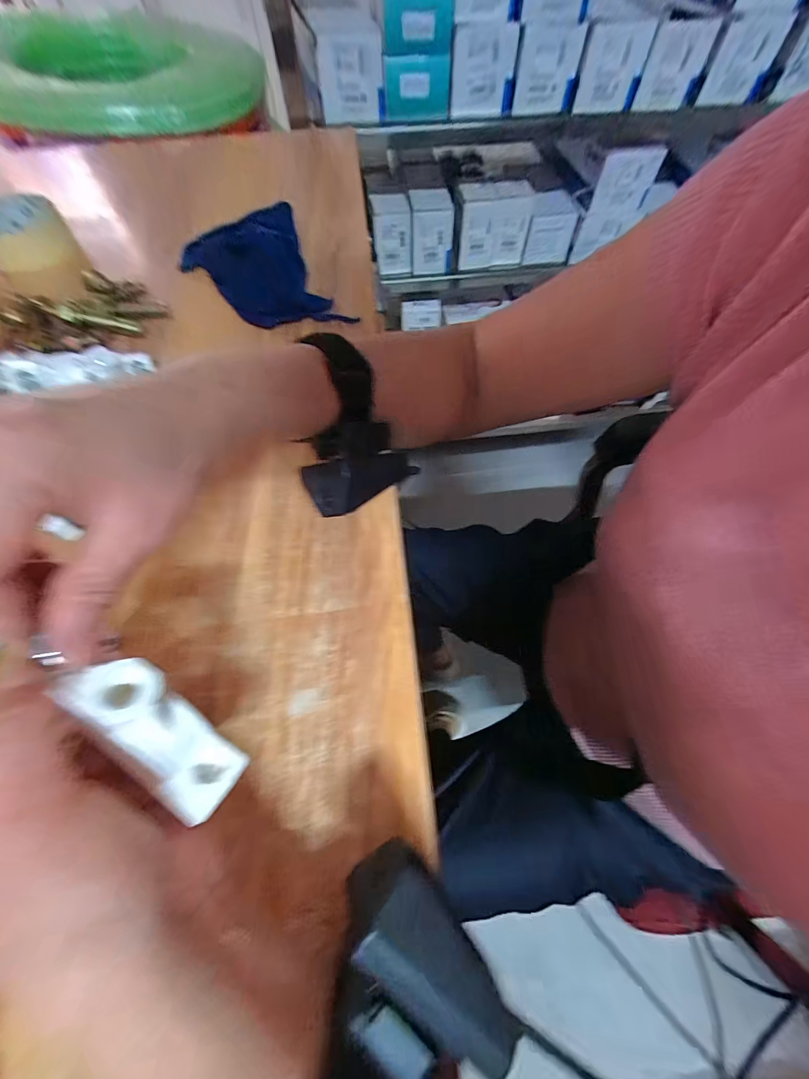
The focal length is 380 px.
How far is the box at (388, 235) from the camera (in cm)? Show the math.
Edges: (389, 192), (397, 276)
Real span ≈ 15.5 cm
Span in pixels = √((397 − 389)² + (276 − 192)²) = 84 px
Depth = focal length × real span ÷ span in pixels = 380 × 15.5 ÷ 84 = 70.1 cm
